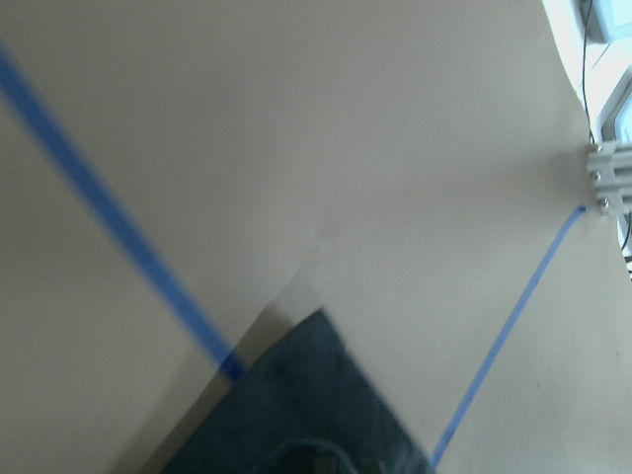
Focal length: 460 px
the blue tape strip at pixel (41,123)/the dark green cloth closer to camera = The blue tape strip.
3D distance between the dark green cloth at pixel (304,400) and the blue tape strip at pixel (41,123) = 6.9 inches.
